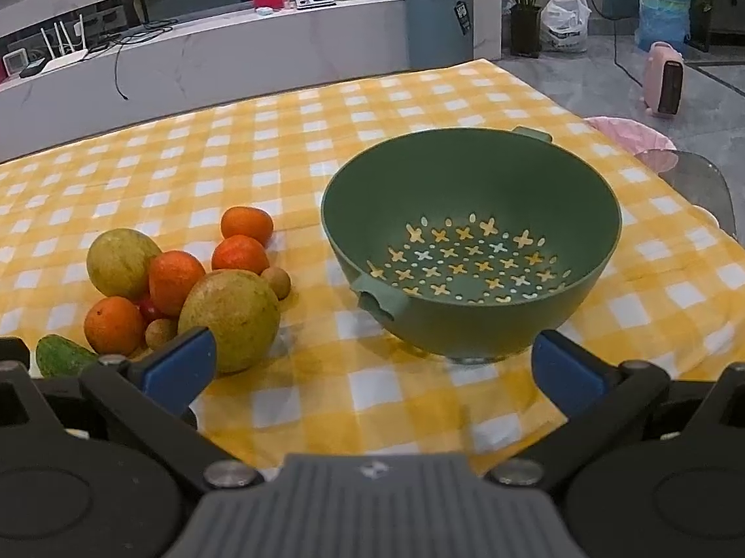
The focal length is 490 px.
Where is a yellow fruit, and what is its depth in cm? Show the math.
Location: (231, 302)
Endpoints: (197, 283), (267, 350)
Apparent size = sqrt((267 - 197)^2 + (350 - 283)^2) = 97 px
Physical size ≈ 6.0 cm
Distance = focal length * physical size / apparent size = 490 * 6.0 / 97 = 30.3 cm
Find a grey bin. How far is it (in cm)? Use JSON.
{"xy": [439, 4], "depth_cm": 158.7}
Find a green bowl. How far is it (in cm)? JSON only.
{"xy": [471, 240], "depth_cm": 40.1}
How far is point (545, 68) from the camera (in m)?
1.937
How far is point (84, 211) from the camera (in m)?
0.488
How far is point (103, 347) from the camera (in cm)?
29.9
